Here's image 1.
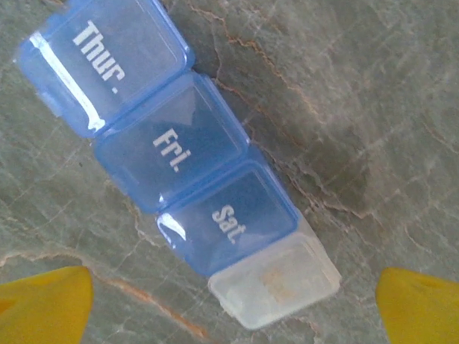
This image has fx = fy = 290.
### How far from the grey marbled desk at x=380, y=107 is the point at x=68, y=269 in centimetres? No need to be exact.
11 centimetres.

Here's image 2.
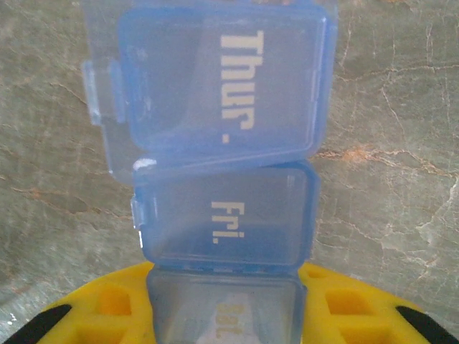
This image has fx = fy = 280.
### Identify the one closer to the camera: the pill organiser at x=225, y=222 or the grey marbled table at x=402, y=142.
The pill organiser.

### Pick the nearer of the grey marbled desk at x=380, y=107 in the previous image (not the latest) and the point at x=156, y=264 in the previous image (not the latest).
The grey marbled desk at x=380, y=107 in the previous image (not the latest).

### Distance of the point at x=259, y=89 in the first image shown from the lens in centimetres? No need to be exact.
10 centimetres.

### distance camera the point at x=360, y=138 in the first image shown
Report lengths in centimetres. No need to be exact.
10 centimetres.

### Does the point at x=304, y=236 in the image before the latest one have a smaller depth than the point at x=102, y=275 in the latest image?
Yes.

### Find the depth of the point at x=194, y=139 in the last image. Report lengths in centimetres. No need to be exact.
6 centimetres.

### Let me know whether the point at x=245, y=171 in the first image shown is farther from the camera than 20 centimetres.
No.

